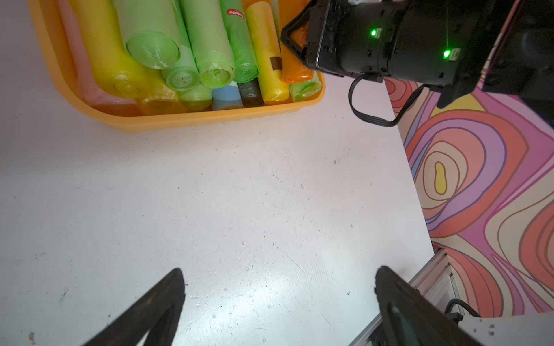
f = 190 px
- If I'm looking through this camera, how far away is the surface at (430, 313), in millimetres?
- Roughly 64mm from the viewpoint.
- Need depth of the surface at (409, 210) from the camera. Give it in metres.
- The camera is 0.55m from the surface at (409, 210).
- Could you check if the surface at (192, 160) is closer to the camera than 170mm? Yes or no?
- no
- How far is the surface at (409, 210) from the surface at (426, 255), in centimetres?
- I'd say 13cm.
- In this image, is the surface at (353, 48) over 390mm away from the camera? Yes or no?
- no
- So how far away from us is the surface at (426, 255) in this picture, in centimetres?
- 55cm, roughly.
